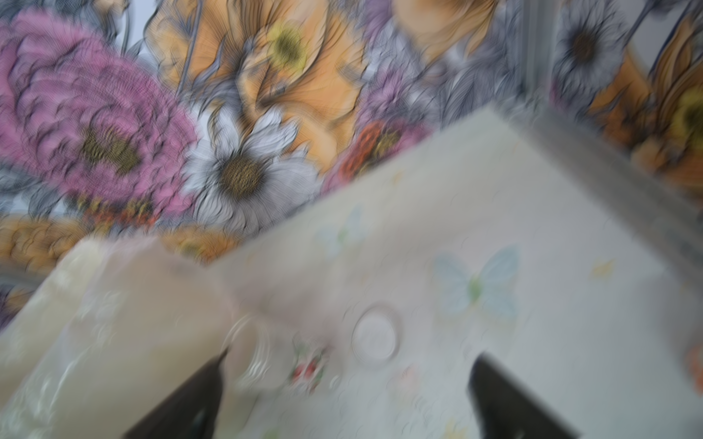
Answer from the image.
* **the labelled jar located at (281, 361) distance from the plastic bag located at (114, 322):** 14.7 centimeters.
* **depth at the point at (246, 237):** 67.1 centimeters.
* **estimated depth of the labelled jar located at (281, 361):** 24.7 centimeters.
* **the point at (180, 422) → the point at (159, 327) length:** 21.4 centimeters.
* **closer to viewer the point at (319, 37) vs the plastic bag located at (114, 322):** The plastic bag located at (114, 322).
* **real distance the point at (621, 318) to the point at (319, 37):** 49.7 centimeters.
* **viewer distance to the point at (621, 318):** 24.2 centimeters.
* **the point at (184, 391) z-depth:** 7.6 centimeters.
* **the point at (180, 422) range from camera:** 7.0 centimeters.
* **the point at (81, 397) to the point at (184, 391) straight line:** 21.2 centimeters.
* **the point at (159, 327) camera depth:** 23.5 centimeters.
